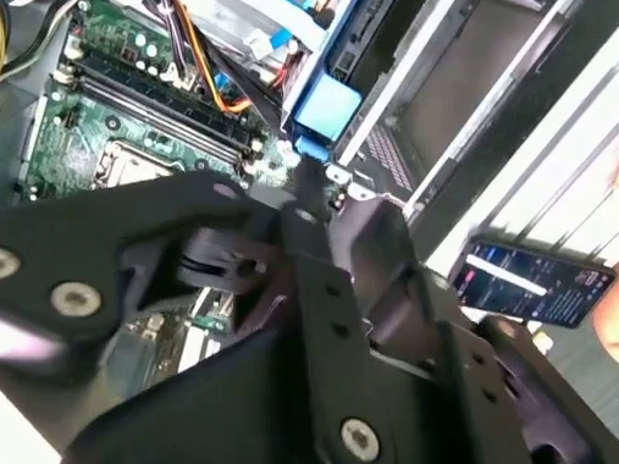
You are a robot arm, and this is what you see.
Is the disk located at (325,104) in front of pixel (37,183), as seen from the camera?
yes
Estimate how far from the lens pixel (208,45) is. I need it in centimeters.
30.1 centimetres
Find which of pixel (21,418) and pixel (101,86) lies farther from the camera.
pixel (101,86)
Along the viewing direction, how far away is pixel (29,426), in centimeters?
6.0 centimetres
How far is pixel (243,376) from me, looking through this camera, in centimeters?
7.3 centimetres
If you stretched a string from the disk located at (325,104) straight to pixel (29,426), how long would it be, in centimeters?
19.6 centimetres
